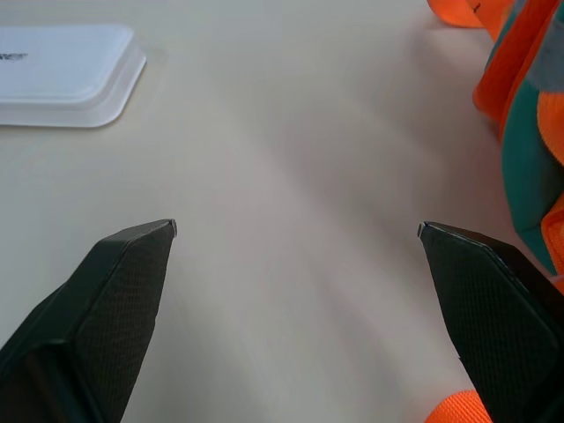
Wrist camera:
does the spot at pixel (58, 297) sit further than 5.7 in away from the lens
=> no
What's the distance from my viewpoint to the spot at pixel (101, 120)? Reply in plain English.
=> 8.9 in from the camera.
Please estimate how far the spot at pixel (345, 298) lies from the spot at pixel (560, 141). Reply in plain English.
=> It's about 3.9 in.
How far does the camera sit from the spot at pixel (148, 309)? Reply in plain English.
=> 3.1 in.
Between the spot at pixel (560, 141) and the spot at pixel (351, 220), what's closest to the camera? Reply in plain English.
=> That would be the spot at pixel (560, 141).
How long would a straight line from the spot at pixel (101, 120) to the spot at pixel (148, 309) be? Reply in plain English.
=> approx 7.4 in
Between the spot at pixel (58, 297) and the spot at pixel (368, 245), what's the distance? Reply in plain English.
=> 5.4 in or so.
